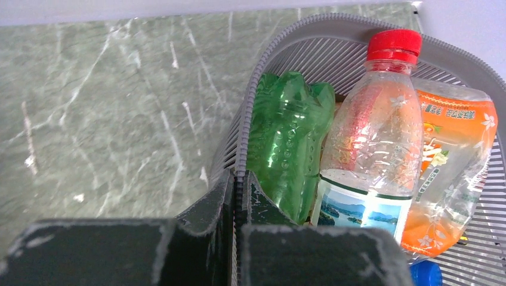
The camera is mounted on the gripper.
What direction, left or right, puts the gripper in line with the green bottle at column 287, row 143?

right

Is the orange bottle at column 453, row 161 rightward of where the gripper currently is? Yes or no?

yes

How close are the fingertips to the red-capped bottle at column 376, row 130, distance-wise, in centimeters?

9.1 centimeters

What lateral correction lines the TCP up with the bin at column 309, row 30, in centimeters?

4.4 centimeters to the right

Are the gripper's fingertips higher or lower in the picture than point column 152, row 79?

lower

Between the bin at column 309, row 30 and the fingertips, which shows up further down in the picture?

the fingertips

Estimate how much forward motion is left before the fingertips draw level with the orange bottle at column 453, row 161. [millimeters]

40 millimeters

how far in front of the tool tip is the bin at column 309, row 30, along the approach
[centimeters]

9.0 centimeters

